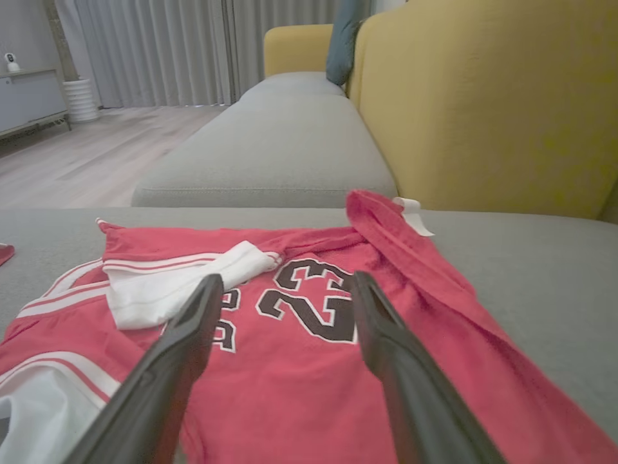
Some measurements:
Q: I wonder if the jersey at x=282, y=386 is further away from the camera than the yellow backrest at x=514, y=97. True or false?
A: false
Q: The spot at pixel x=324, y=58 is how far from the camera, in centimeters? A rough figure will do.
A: 252 centimeters
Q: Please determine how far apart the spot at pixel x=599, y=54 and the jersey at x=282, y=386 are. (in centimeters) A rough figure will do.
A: 57 centimeters
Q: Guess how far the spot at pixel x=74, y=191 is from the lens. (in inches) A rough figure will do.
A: 58 inches
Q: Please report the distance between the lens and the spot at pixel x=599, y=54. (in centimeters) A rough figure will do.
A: 44 centimeters
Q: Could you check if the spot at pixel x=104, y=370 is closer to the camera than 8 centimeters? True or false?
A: false
